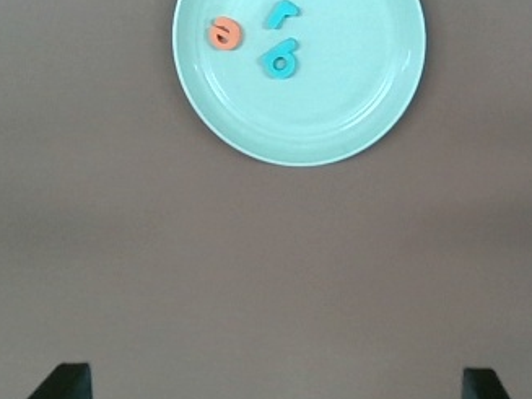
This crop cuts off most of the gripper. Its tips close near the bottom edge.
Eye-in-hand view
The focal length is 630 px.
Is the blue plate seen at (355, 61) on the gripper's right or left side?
Pretty sure it's right.

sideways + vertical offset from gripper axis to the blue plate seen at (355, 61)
Shift 39 millimeters right and 93 millimeters up.

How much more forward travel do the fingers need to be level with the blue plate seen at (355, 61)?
Roughly 365 millimeters ahead of the tips.

